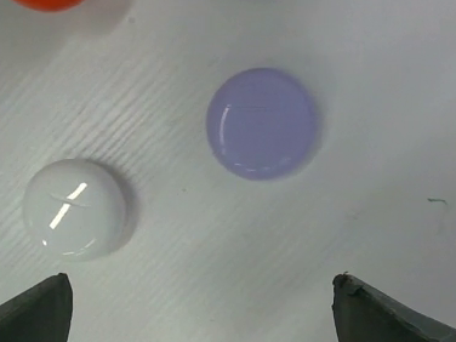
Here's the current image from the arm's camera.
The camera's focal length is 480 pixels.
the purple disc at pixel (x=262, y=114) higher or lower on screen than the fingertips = higher
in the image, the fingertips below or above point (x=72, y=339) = above
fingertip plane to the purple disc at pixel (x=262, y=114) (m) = 0.085
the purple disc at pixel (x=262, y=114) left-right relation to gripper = right
